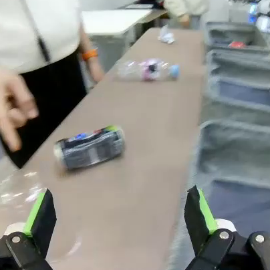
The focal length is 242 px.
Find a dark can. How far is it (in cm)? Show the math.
Pixel: (91, 148)
Edge pixels: (56, 158), (123, 139)
Size in the image = sqrt((123 - 56)**2 + (158 - 139)**2) = 70 px
Actual size ~ 11.5 cm
Depth = focal length * actual size / size in the image = 242 * 11.5 / 70 = 39.8 cm
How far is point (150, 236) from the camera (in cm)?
29.4
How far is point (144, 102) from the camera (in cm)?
55.2
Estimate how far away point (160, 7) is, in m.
2.43
